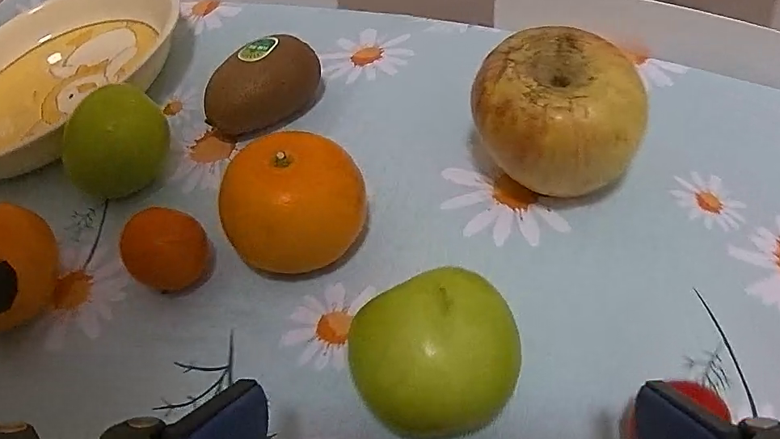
In image coordinates where x increases rightward, what sign, positive or negative, does the horizontal displacement from the green apple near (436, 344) to the mandarin near (162, 245) have?
[A] positive [B] negative
B

When a scanner sweeps this picture from top to bottom, does it reach the green apple earlier than the tangerine near (293, 193)?
[A] no [B] yes
A

Which side of the green apple, right or left as the camera sees it, would you poke so that it slides farther from the mandarin near (162, 245)?
[A] left [B] right
A

Printing this photo line by line beginning at the top, would the mandarin near (162, 245) start printing later than the green apple?
[A] no [B] yes
A

